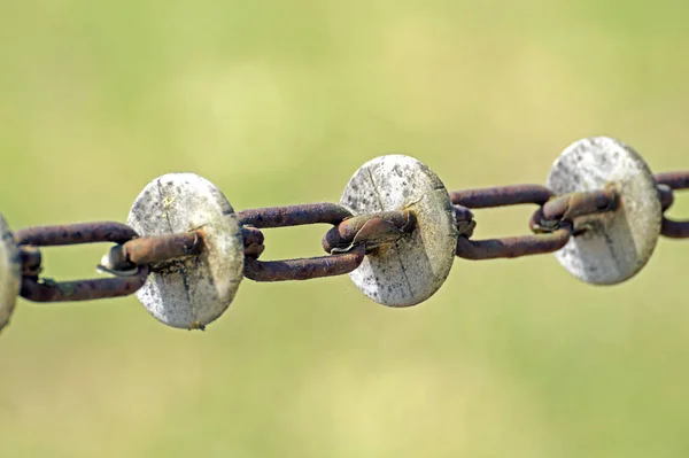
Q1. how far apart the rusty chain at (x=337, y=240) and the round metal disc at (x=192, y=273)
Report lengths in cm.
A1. 6.0

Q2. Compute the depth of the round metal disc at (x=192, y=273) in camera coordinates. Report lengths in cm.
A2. 54.7

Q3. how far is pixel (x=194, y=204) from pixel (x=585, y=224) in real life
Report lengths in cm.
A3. 19.9

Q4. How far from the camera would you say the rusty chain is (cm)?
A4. 58.5

